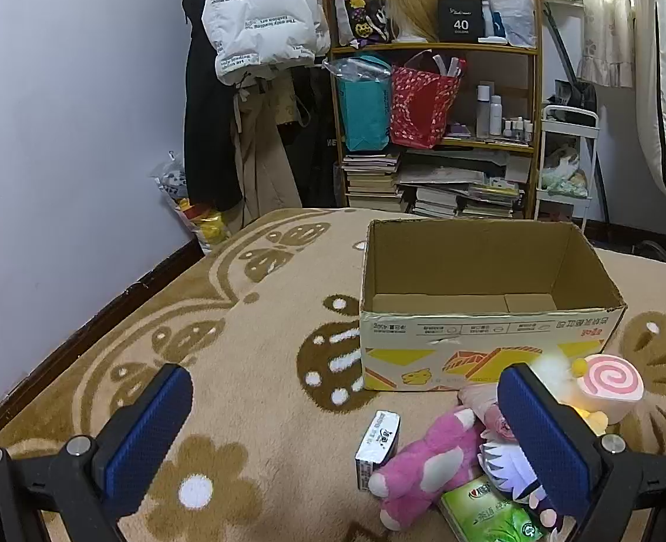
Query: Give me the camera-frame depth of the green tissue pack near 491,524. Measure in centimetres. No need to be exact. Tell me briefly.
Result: Approximately 19 cm.
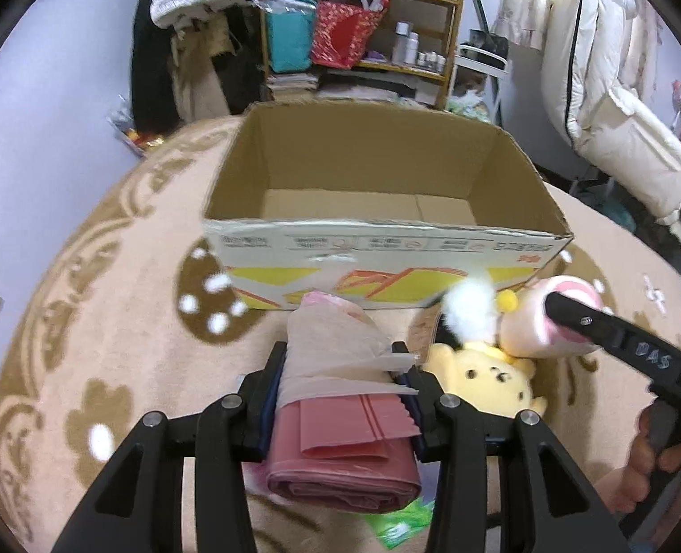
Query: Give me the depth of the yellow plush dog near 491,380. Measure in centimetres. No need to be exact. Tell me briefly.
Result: Approximately 16 cm.
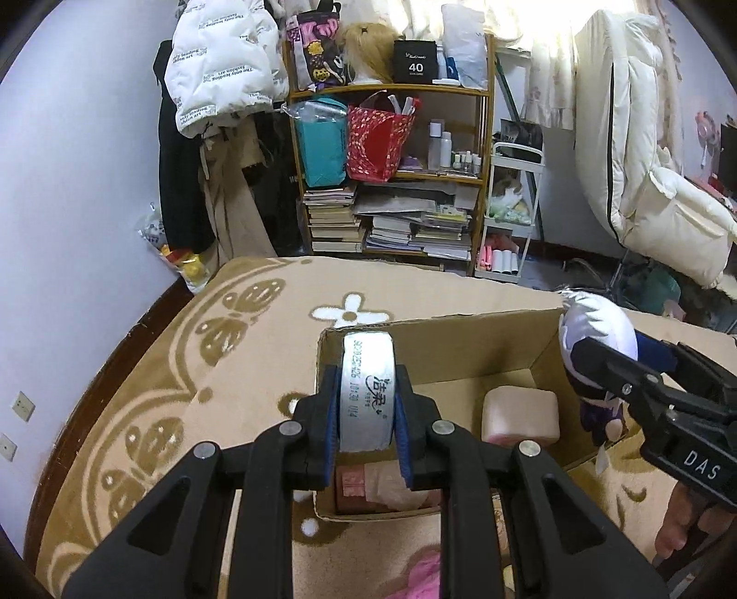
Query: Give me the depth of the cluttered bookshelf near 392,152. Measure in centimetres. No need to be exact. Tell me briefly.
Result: Approximately 81 cm.
